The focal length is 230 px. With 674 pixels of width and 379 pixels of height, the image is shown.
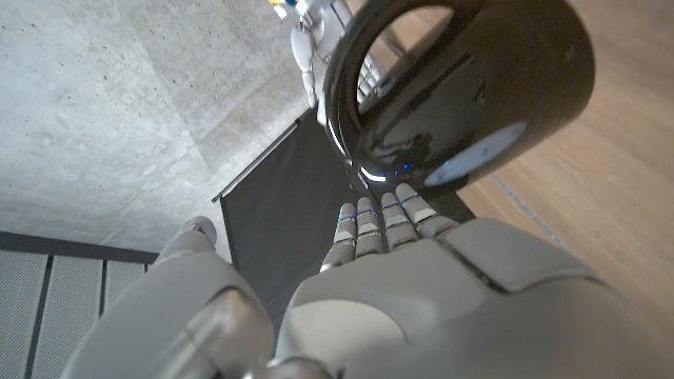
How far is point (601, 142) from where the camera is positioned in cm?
21.7

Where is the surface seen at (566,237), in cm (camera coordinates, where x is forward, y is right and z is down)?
(35.0, 35.0, 5.7)

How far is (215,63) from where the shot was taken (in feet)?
2.87

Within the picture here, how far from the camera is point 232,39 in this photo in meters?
0.85

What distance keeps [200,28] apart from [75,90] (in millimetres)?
432

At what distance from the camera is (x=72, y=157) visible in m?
0.88

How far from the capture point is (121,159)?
0.97 m

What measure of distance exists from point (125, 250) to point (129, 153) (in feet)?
2.19

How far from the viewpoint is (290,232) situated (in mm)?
936

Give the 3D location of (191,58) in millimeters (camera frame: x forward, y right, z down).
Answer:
(829, -498, -446)

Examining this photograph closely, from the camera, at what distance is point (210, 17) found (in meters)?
0.77

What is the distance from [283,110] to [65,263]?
1.20 metres

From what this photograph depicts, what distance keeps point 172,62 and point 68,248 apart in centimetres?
101.0

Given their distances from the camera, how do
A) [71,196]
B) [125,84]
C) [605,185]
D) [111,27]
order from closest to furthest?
[605,185] < [111,27] < [125,84] < [71,196]

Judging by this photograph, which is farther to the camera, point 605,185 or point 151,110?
point 151,110

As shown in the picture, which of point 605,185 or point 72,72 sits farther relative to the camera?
point 72,72

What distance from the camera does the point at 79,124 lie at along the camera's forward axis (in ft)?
2.69
